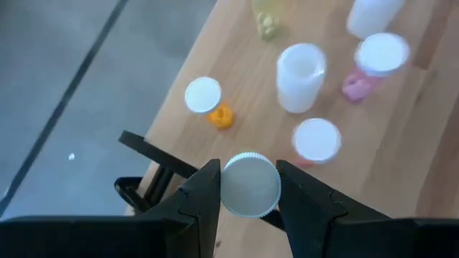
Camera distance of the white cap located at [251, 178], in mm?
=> 96mm
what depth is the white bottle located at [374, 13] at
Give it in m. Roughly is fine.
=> 0.19m
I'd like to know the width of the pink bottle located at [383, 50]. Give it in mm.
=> 26mm
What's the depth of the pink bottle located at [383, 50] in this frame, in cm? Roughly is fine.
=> 14cm
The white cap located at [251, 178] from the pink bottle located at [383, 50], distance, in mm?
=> 121mm
